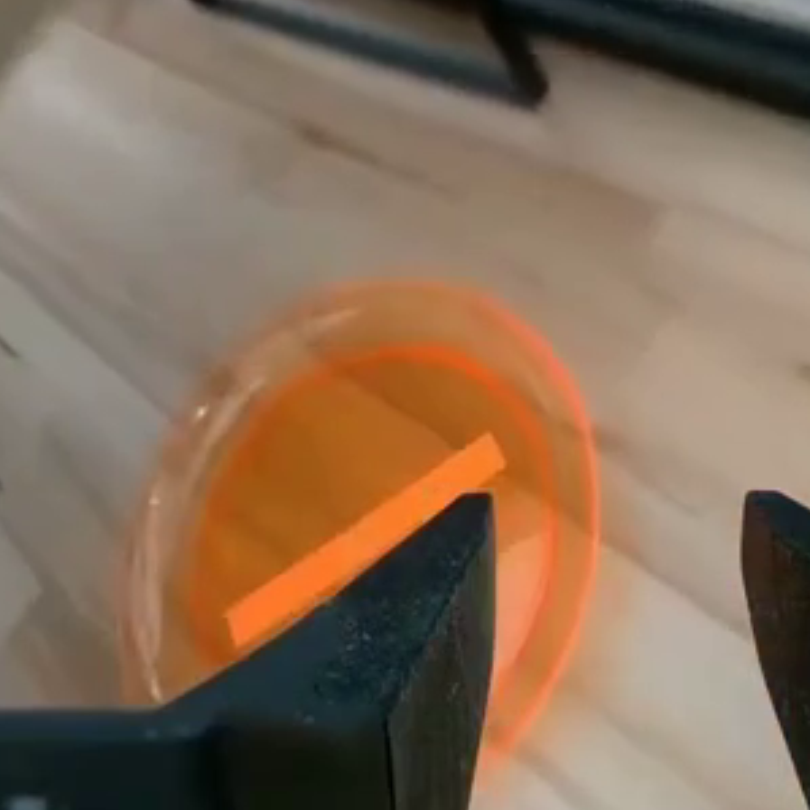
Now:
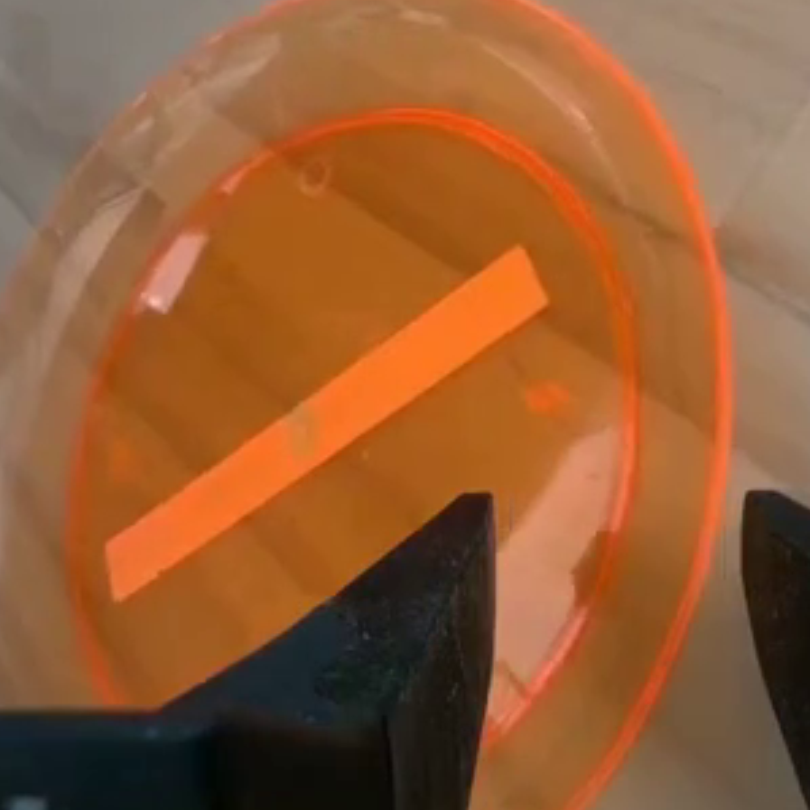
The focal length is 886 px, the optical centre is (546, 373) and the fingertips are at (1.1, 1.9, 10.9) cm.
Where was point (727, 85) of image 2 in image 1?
[601, 351]
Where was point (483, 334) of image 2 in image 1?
[469, 483]
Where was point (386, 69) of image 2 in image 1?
[407, 328]
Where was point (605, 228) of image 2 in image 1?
[538, 425]
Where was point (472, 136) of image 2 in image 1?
[459, 369]
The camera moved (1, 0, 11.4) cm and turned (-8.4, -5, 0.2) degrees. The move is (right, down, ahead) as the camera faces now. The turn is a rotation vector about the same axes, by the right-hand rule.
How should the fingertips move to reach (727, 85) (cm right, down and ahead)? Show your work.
Same point in image 1: (601, 351)
Lens distortion: small
With the camera's turn undone = (601, 351) rotated by (8.4, 5, -0.2) degrees = (680, 218)
Shift in y = 218 - 85 = 133 px
Pixels from centre = 218 - 373 = -155 px
Depth = (focal length * move down - pixels from centre * move ahead) / shift = (886 * 0 - (-155) * 11.4) / 133 = (0 - (-1767)) / 133 = 1767 / 133 = 13.3 cm
Right of the camera = (x - centre x) * depth / focal length = (727 - 546) * 13.3 / 886 = 2.7 cm
Down from the camera = (y - centre y) * depth / focal length = (85 - 373) * 13.3 / 886 = -4.3 cm
From the fingertips = (right, down, depth) - fingertips = (2.7, -4.3, 13.3) - (1.1, 1.9, 10.9) = (1.6, -6.2, 2.4) cm
Between the fingers? no
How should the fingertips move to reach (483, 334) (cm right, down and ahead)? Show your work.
Same point in image 1: (469, 483)
Lens distortion: small
With the camera's turn undone = (469, 483) rotated by (8.4, 5, -0.2) degrees = (547, 352)
Shift in x = 547 - 483 = 64 px
Pixels from centre = 547 - 546 = 1 px
Depth = (focal length * move right - pixels from centre * move ahead) / shift = (886 * 1 - 1 * 11.4) / 64 = (886 - 11.4) / 64 = 874.6 / 64 = 13.7 cm
Right of the camera = (x - centre x) * depth / focal length = (483 - 546) * 13.7 / 886 = -1.0 cm
Down from the camera = (y - centre y) * depth / focal length = (334 - 373) * 13.7 / 886 = -0.6 cm
From the fingertips = (right, down, depth) - fingertips = (-1.0, -0.6, 13.7) - (1.1, 1.9, 10.9) = (-2.1, -2.5, 2.8) cm
Between the fingers? no
